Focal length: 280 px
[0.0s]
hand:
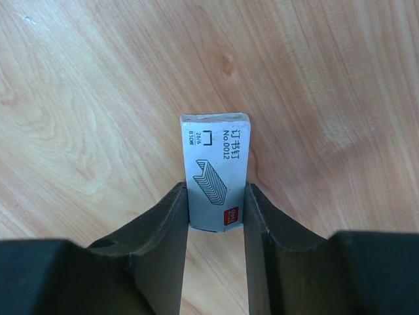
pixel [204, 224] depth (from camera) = 0.14 metres
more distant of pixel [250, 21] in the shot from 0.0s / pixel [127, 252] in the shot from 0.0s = Pixel [250, 21] in the shot from 0.0s
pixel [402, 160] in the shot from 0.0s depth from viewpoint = 0.15 metres
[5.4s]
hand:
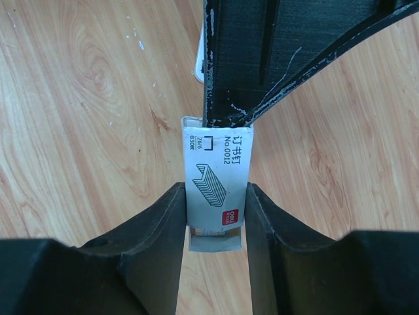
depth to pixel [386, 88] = 0.36 metres
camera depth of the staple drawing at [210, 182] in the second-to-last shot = 0.13 metres
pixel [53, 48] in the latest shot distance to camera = 0.24 metres
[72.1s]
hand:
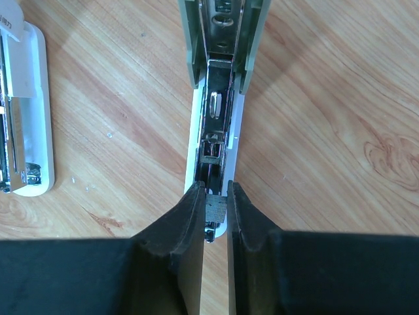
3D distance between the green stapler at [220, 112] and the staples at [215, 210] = 0.05 metres
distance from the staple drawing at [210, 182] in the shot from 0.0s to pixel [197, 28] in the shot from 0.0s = 0.07 metres
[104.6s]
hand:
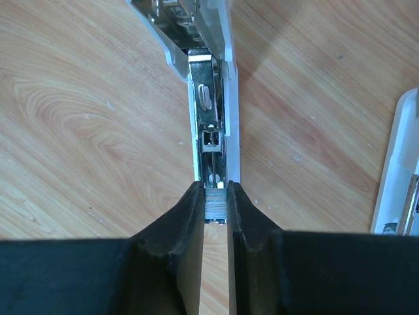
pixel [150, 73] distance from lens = 0.18 metres
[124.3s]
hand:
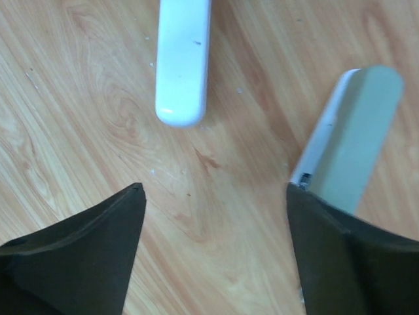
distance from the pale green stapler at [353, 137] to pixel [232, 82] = 0.09 metres
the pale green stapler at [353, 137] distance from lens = 0.17 metres
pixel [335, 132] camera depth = 0.18 metres
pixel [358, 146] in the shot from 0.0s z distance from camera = 0.14 metres
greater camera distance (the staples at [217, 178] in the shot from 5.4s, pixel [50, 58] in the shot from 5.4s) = Pixel [50, 58] in the shot from 5.4s
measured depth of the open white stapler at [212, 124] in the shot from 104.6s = 0.14 metres
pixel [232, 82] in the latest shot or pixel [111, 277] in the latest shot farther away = Pixel [232, 82] in the latest shot
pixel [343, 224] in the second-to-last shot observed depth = 0.19 metres
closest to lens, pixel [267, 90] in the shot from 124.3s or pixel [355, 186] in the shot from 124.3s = Pixel [355, 186] in the shot from 124.3s
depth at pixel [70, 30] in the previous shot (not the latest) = 0.17 metres
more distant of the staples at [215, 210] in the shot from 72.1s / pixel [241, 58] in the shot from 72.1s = The staples at [215, 210] in the shot from 72.1s
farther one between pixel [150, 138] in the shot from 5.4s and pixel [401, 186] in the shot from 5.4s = Pixel [401, 186] in the shot from 5.4s
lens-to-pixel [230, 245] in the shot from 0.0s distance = 0.17 metres
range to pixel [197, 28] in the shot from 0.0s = 0.12 metres
